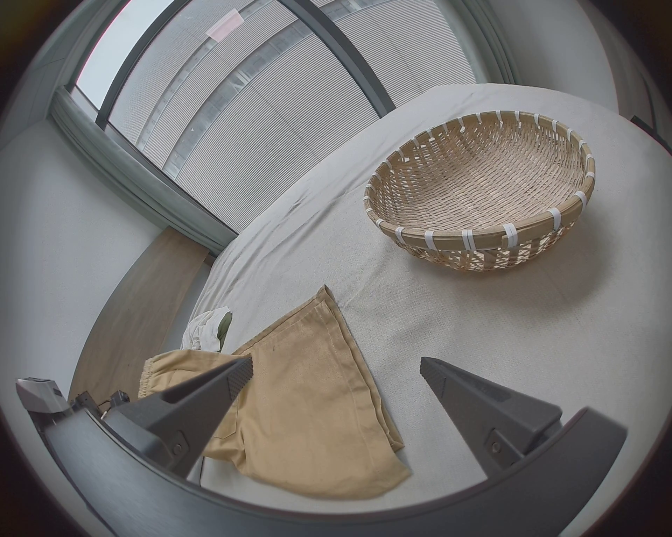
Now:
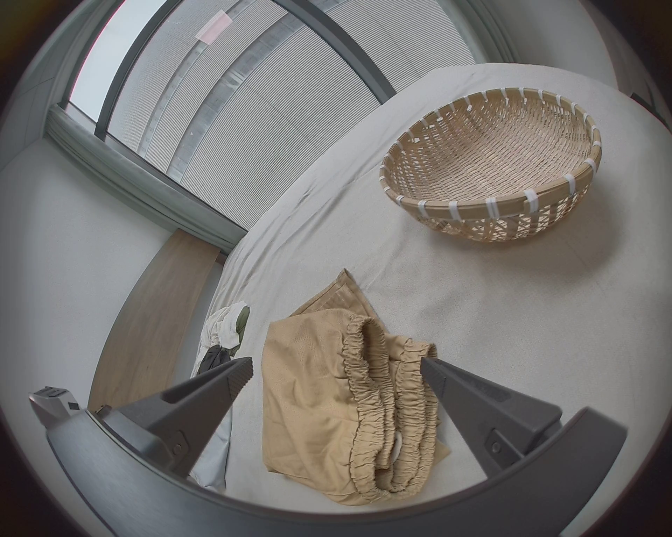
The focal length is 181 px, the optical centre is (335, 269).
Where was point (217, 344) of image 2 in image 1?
[198, 348]
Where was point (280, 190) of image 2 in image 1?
[273, 196]
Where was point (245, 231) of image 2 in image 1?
[235, 234]
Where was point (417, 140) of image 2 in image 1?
[407, 159]
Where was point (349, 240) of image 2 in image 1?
[332, 255]
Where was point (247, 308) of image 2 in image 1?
[230, 314]
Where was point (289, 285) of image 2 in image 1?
[272, 295]
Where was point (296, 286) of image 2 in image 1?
[278, 297]
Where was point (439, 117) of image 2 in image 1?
[431, 138]
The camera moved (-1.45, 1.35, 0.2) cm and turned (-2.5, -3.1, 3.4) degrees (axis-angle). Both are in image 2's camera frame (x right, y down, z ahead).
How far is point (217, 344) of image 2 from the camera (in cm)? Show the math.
Match in image 1: (198, 348)
Lens distortion: too large to triangulate
Estimated depth ≈ 50.1 cm
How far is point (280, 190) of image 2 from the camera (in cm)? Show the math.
Match in image 1: (273, 196)
Lens distortion: small
Without the rotation = (273, 196) rotated by (2.5, 3.1, -3.4) degrees = (278, 192)
Shift in x = 278 - 280 = -2 px, too small to triangulate
Estimated depth ≈ 118.0 cm
